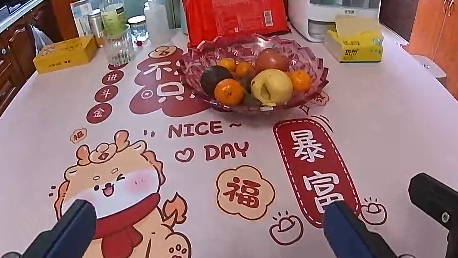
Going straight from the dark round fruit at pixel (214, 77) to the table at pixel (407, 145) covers 37.3 centimetres.
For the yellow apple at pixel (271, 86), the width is 7.1 centimetres.
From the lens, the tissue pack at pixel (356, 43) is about 57.3 centimetres away.
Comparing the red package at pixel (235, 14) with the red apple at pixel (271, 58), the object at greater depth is the red package.
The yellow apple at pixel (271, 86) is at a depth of 42.2 centimetres.
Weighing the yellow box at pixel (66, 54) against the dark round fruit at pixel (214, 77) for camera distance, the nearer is the dark round fruit.
